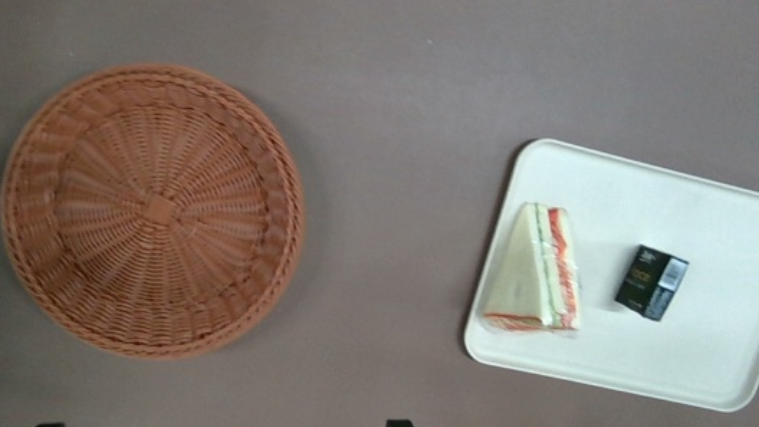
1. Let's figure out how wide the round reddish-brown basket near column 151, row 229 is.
About 0.291 meters
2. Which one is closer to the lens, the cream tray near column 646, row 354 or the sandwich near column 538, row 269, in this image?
The sandwich
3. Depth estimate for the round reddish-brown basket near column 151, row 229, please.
About 0.584 meters
